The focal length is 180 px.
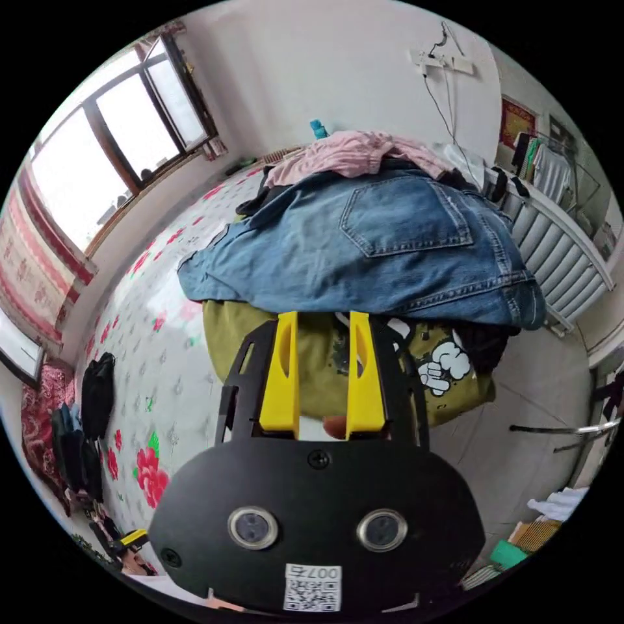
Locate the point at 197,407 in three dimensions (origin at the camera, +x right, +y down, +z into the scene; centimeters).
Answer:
(-24.7, 18.8, 31.5)

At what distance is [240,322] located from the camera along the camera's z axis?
0.375 metres

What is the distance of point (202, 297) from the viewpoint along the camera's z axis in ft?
1.448

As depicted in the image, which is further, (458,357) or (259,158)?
(259,158)

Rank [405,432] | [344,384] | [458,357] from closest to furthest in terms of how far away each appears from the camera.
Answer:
[405,432] → [458,357] → [344,384]

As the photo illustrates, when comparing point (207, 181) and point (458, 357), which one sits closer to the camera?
point (458, 357)

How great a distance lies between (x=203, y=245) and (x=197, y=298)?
1.165 ft

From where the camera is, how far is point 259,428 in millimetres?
61

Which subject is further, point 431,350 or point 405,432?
point 431,350

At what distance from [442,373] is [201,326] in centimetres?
51.4

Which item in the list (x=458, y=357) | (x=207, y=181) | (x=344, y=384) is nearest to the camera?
(x=458, y=357)

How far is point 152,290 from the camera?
24.36 inches

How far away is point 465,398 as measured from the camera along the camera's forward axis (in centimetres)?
16.9

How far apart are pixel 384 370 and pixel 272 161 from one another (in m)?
1.625

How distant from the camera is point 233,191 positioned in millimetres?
948

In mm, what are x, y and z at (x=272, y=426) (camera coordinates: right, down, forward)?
(-15, 40, 60)

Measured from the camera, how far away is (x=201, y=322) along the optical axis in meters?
0.428

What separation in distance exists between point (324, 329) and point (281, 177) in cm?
39.1

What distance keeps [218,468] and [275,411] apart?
30 mm

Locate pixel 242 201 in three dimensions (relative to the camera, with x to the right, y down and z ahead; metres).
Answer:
(-0.360, -0.596, 0.778)

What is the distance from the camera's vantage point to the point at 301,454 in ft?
0.149

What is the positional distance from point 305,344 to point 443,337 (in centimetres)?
21.7

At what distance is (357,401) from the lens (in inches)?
2.63
